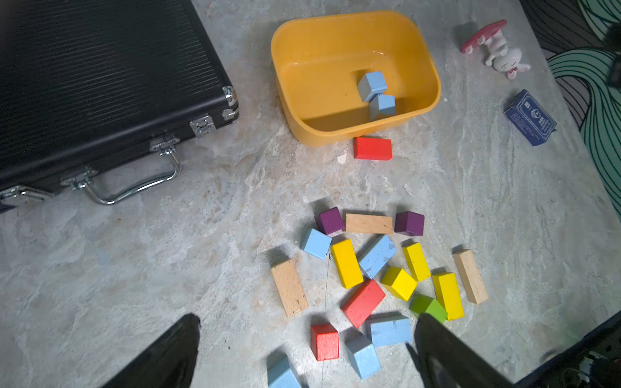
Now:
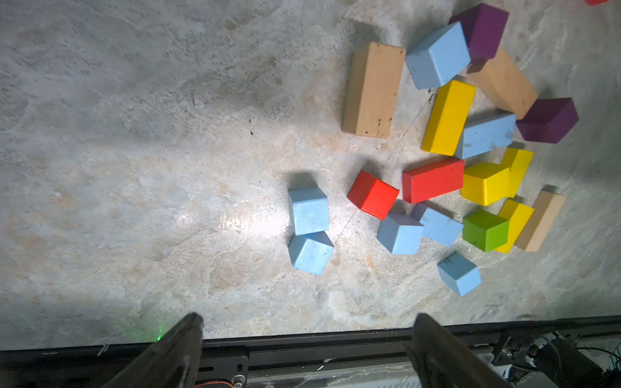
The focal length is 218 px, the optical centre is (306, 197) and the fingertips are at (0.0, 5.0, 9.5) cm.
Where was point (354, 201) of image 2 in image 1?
[314, 353]
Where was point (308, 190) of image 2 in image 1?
[277, 366]
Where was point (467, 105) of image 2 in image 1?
[351, 250]
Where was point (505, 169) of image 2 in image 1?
[401, 269]
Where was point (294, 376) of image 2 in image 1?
out of view
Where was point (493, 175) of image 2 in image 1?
[396, 277]
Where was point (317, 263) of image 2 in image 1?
out of view
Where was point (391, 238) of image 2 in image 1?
[356, 365]
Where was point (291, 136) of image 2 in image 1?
[254, 333]
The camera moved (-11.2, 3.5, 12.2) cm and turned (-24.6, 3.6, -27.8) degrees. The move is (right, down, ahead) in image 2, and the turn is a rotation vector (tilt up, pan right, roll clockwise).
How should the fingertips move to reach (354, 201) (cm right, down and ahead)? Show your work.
In image 1: (314, 353)
Lens distortion: small
Without the rotation = (314, 353) rotated by (24.6, -3.6, 27.8) degrees = (259, 229)
Parallax in x = 259 - 354 = -95 px
Pixels from centre = 259 - 306 = -47 px
Depth = (focal length * move right - pixels from centre * move ahead) / parallax = (218 * (-11.2) - (-47) * 12.2) / (-95) = (-2441.6 - (-573.4)) / (-95) = -1868.2 / (-95) = 19.7 cm
Right of the camera = (x - centre x) * depth / focal length = (354 - 306) * 19.7 / 218 = 4.3 cm
Down from the camera = (y - centre y) * depth / focal length = (201 - 197) * 19.7 / 218 = 0.4 cm
From the fingertips = (right, down, depth) - fingertips = (4.3, 0.4, 19.7) - (0.0, 5.0, 9.5) = (4.3, -4.6, 10.2) cm
Would the fingertips close on that exact spot? no
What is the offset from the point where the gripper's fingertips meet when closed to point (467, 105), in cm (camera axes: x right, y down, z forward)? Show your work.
In image 1: (351, 250)
Lens distortion: small
Without the rotation = (351, 250) rotated by (24.6, -3.6, 27.8) degrees = (330, 170)
Parallax in x = 330 - 467 = -137 px
Pixels from centre = 330 - 306 = 24 px
Depth = (focal length * move right - pixels from centre * move ahead) / parallax = (218 * (-11.2) - 24 * 12.2) / (-137) = (-2441.6 - 292.8) / (-137) = -2734.4 / (-137) = 20.0 cm
Right of the camera ≈ 14.9 cm
Down from the camera ≈ -7.9 cm
From the fingertips = (right, down, depth) - fingertips = (14.9, -7.9, 20.0) - (0.0, 5.0, 9.5) = (14.9, -12.9, 10.5) cm
Would the fingertips close on that exact spot? no
